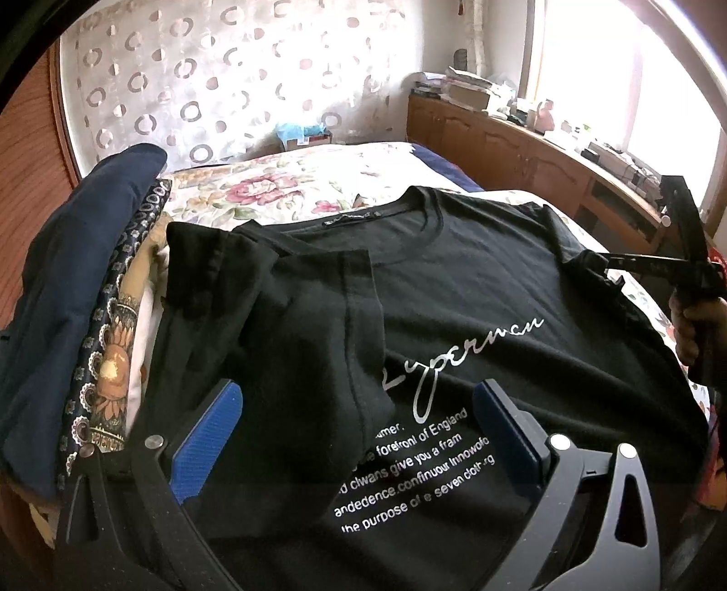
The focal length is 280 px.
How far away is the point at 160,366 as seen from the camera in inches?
5.30

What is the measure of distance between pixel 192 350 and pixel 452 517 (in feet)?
0.554

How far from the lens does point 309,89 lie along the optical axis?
1.443 m

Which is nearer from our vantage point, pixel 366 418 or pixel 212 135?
pixel 366 418

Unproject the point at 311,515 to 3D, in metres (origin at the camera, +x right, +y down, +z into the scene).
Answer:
(-0.022, 0.096, 0.095)

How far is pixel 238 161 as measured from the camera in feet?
5.132

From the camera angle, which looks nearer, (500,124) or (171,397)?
(171,397)

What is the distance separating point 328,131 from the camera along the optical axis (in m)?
1.604

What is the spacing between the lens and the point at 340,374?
0.449ft

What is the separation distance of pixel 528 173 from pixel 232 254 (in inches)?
59.01

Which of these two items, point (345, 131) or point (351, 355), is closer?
point (351, 355)

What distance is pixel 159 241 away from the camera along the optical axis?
0.626 ft

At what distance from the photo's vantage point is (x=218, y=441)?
81mm

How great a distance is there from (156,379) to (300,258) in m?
0.136

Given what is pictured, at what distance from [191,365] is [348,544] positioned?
126mm

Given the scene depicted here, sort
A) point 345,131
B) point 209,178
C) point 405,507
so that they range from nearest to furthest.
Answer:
point 405,507
point 209,178
point 345,131

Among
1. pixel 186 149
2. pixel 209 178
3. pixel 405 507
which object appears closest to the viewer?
pixel 405 507

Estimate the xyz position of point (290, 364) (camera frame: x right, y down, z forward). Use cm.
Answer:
(-3.8, 3.6, 14.1)

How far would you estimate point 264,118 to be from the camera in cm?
145.5

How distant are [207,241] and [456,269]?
197mm

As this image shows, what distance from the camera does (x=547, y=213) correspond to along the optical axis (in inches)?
11.56

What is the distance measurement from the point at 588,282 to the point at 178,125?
6.403 ft

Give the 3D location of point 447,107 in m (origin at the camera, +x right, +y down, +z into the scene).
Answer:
(0.548, -1.216, 1.470)
